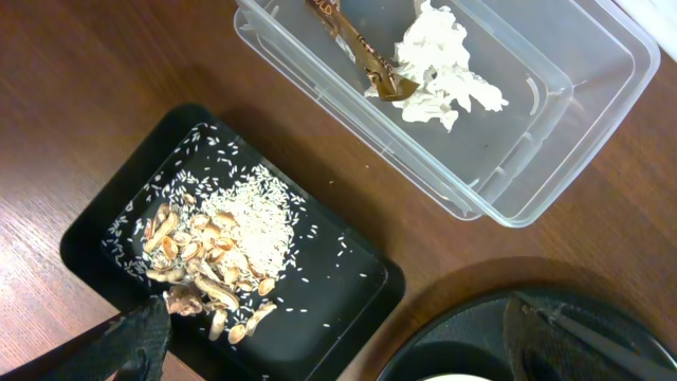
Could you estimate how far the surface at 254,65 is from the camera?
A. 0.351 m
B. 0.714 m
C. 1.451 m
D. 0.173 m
A. 0.351 m
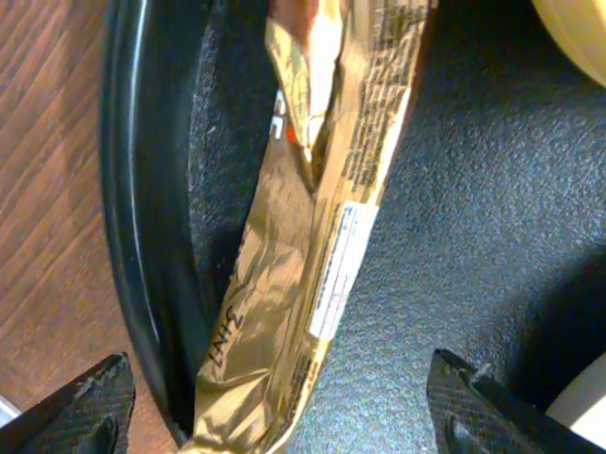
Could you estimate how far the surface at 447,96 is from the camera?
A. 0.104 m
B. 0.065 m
A. 0.104 m
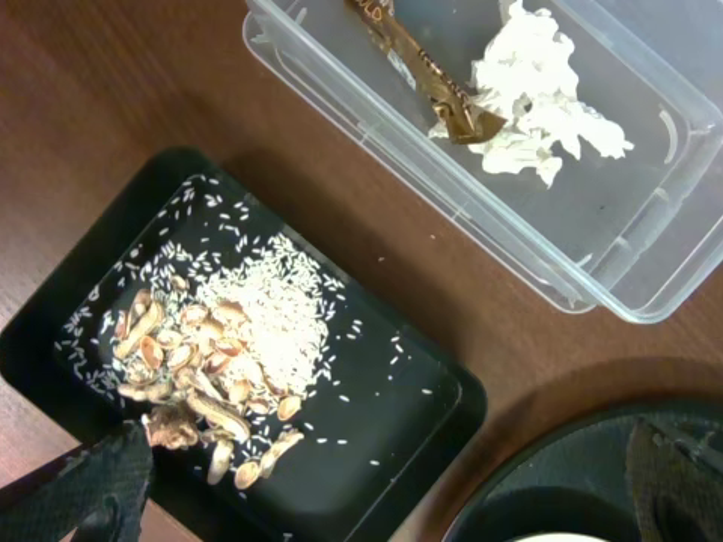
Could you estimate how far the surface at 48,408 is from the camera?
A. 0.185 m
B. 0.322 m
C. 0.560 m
B. 0.322 m
